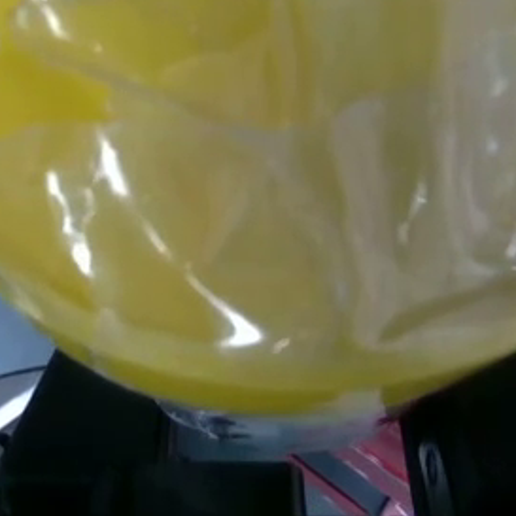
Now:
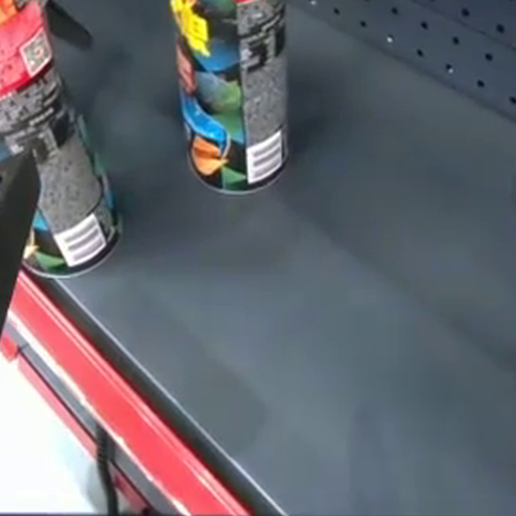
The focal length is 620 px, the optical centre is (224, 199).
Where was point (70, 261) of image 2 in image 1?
out of view
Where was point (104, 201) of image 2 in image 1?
hidden
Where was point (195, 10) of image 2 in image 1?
out of view
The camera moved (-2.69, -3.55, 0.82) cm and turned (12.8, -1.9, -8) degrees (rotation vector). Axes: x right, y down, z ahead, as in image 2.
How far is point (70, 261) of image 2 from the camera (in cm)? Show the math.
Match in image 1: out of view, so can't triangulate
Depth by eye ≈ 34.7 cm
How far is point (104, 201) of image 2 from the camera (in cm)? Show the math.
Match in image 1: hidden, so can't triangulate
Depth by eye ≈ 34.3 cm
